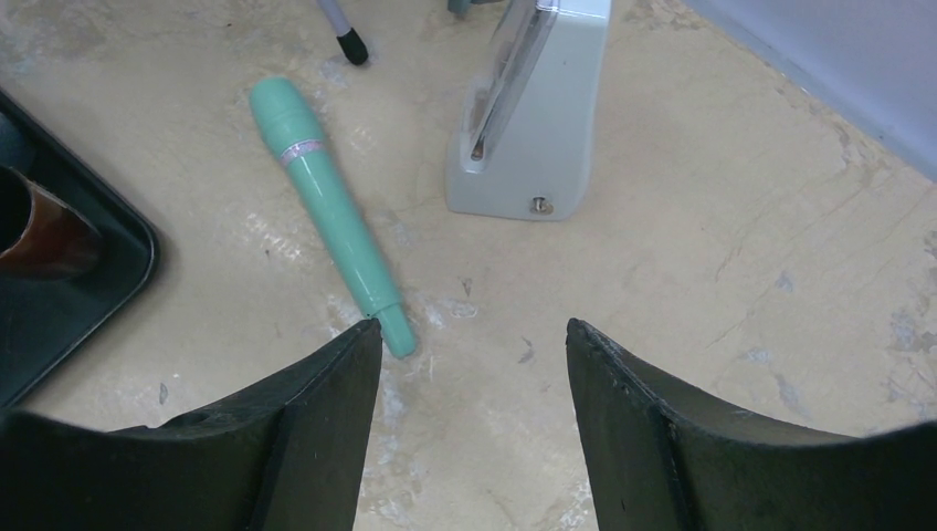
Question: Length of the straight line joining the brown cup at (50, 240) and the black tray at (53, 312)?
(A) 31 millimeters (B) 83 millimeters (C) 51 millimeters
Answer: B

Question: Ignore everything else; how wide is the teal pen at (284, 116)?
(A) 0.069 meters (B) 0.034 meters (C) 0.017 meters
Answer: B

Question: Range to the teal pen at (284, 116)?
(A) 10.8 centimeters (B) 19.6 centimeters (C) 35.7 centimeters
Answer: C

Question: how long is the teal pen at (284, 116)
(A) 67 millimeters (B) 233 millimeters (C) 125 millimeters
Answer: B

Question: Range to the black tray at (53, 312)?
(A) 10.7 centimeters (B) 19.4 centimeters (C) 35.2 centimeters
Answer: C

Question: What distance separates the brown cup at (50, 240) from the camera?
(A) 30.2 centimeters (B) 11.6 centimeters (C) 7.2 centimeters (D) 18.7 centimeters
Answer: A

